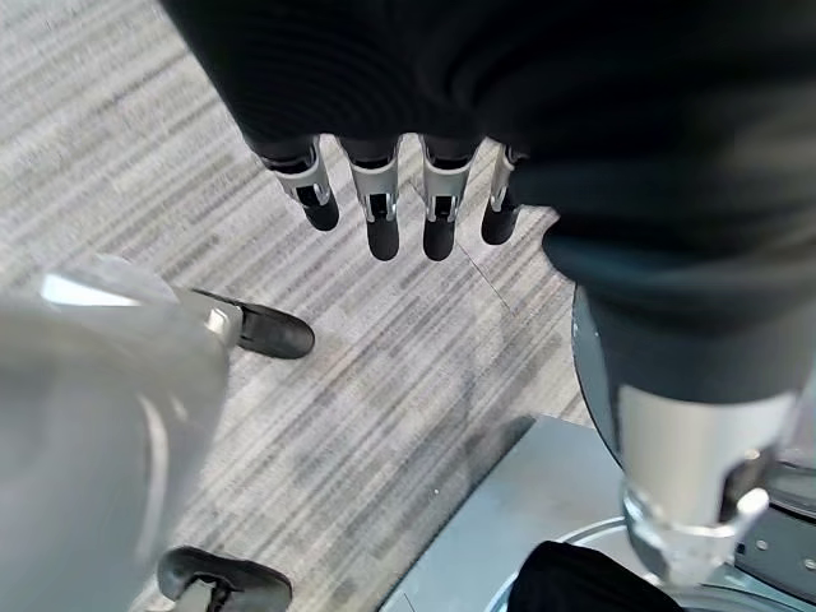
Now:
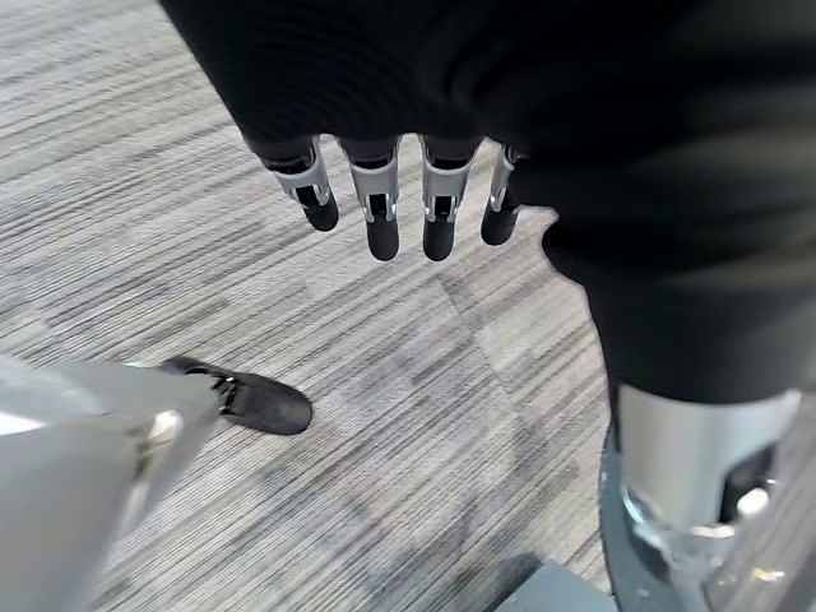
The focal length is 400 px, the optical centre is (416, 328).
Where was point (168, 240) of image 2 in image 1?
[149, 186]
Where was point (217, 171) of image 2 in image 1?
[176, 111]
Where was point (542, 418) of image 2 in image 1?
[524, 300]
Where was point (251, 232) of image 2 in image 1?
[224, 169]
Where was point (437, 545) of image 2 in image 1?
[446, 419]
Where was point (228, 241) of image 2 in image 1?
[204, 179]
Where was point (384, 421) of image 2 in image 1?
[382, 324]
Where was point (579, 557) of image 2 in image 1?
[569, 412]
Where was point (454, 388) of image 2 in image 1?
[440, 285]
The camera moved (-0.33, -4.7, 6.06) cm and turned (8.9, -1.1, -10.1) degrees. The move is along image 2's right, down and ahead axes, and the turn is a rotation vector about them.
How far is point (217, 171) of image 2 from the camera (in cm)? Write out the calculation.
Match in image 1: (176, 111)
Lens distortion: small
Without the rotation = (176, 111) rotated by (-8.9, 1.1, 10.1) degrees = (236, 153)
Disparity in x = 236 - 217 = 19 px
Pixels from centre = 236 - 416 = -180 px
Depth = (focal length · move right - pixels from centre · move ahead) / disparity = (400 · (-0.33) - (-180) · 6.06) / 19 = (-132 - (-1090.8)) / 19 = 958.8 / 19 = 50.5 cm
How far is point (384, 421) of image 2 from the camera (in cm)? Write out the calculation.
Match in image 1: (382, 324)
Lens distortion: small
Without the rotation = (382, 324) rotated by (-8.9, 1.1, 10.1) degrees = (385, 381)
Disparity in y = 381 - 421 = -40 px
Pixels from centre = 381 - 328 = 53 px
Depth = (focal length · move down - pixels from centre · move ahead) / disparity = (400 · (-4.7) - 53 · 6.06) / (-40) = (-1880 - 321.18) / (-40) = -2201.18 / (-40) = 55.0 cm
